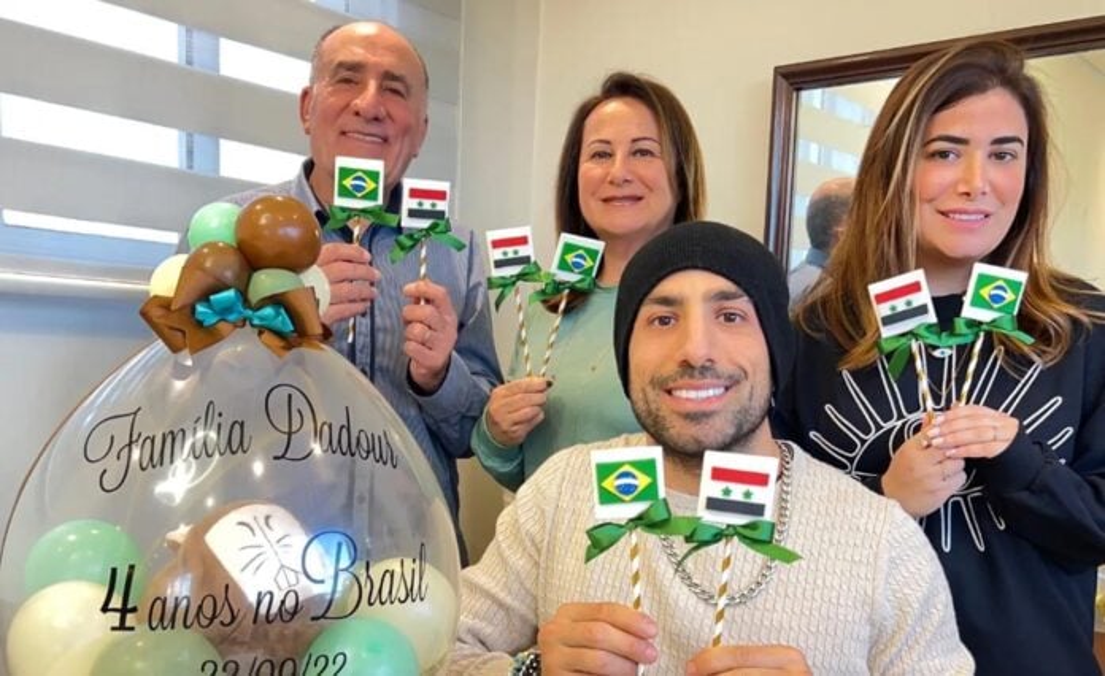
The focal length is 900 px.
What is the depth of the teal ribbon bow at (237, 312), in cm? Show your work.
Edge pixels: (193, 307), (292, 320)
Real size ≈ 7.7 cm
Apparent size = √((292 - 193)² + (320 - 307)²) = 100 px
Depth = focal length · real size / apparent size = 900 · 7.7 / 100 = 69.3 cm
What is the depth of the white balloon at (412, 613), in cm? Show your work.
Edge pixels: (356, 569), (448, 651)
Real size ≈ 9.9 cm
Apparent size = √((448 - 356)² + (651 - 569)²) = 123 px
Depth = focal length · real size / apparent size = 900 · 9.9 / 123 = 72.4 cm
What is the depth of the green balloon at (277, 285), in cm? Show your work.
Edge pixels: (246, 297), (300, 275)
Real size ≈ 4.6 cm
Apparent size = √((300 - 246)² + (297 - 275)²) = 58 px
Depth = focal length · real size / apparent size = 900 · 4.6 / 58 = 71.4 cm
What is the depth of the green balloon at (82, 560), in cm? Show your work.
Edge pixels: (24, 565), (141, 558)
Real size ≈ 8.6 cm
Apparent size = √((141 - 24)² + (565 - 558)²) = 117 px
Depth = focal length · real size / apparent size = 900 · 8.6 / 117 = 66.2 cm
